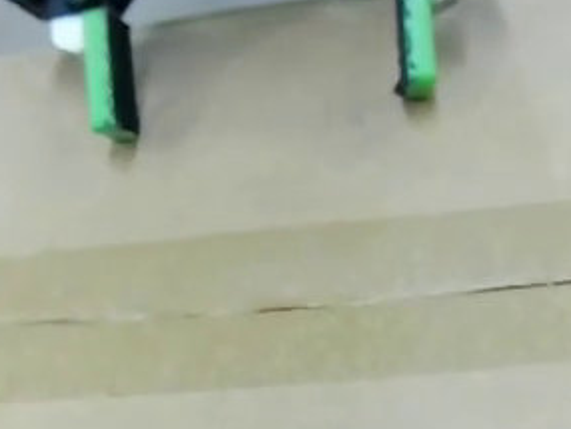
Query: Of the spot at pixel column 526, row 26 and the spot at pixel column 382, row 282, which is a longer way from the camera?
Result: the spot at pixel column 526, row 26
Query: What's the z-distance of the spot at pixel column 540, row 16 from the camera?
Result: roughly 0.240 meters
Query: Guess how far the spot at pixel column 272, row 86 is from the lens.
Result: roughly 0.238 meters
Query: Compute the depth of the spot at pixel column 550, row 340 in camera coordinates.
Result: roughly 0.169 meters
Query: Guess how far the spot at pixel column 486, row 174 is from the lens.
Result: roughly 0.203 meters
